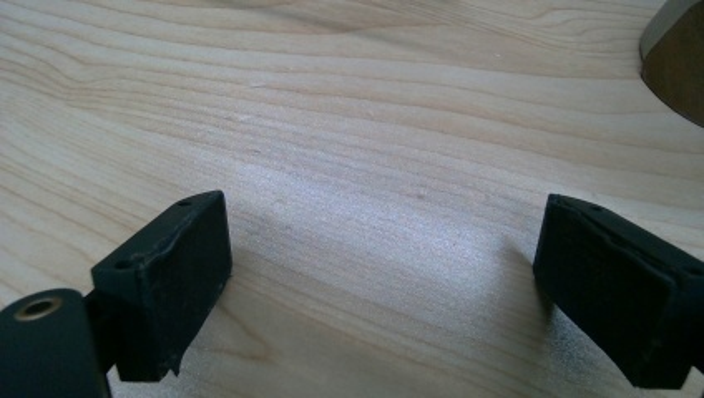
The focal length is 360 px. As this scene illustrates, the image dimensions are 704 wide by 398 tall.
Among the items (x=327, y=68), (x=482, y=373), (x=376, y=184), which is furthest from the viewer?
(x=327, y=68)

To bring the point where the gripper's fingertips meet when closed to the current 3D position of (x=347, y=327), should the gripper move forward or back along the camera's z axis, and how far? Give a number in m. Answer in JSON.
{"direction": "back", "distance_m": 0.019}

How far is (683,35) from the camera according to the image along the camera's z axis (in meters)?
0.117

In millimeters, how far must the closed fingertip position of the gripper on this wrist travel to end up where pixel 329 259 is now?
21

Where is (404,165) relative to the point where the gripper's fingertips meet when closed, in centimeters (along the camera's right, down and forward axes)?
(0.8, -1.7, 0.3)

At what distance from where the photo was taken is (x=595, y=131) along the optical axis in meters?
0.121

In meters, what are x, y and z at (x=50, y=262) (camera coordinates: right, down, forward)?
(-0.085, 0.018, 0.101)

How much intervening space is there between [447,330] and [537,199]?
0.162ft

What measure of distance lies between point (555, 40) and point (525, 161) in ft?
0.199

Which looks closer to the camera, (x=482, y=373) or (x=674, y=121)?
(x=482, y=373)

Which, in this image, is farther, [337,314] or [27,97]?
[27,97]

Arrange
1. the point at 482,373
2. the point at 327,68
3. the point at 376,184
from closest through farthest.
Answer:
the point at 482,373 < the point at 376,184 < the point at 327,68

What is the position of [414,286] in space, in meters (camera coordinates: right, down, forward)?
(0.017, 0.024, 0.098)

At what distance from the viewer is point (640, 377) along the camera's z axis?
61 millimetres

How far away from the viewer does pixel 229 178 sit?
0.113m

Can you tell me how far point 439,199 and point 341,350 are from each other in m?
0.052

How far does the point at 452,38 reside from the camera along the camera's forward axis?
0.461 ft

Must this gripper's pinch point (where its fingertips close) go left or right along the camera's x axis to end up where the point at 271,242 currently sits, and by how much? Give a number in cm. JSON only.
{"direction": "left", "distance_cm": 3.2}

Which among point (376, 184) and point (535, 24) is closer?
point (376, 184)

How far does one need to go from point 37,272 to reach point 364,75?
118mm

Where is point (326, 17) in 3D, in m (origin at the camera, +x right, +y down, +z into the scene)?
(-0.010, -0.074, 0.146)

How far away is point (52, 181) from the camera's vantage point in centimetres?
11.2

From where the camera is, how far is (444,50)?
0.138 meters

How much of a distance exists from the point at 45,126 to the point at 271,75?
0.257ft

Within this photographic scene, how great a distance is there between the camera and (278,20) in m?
0.145

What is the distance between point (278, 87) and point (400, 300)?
8.5cm

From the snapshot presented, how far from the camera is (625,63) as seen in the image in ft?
0.442
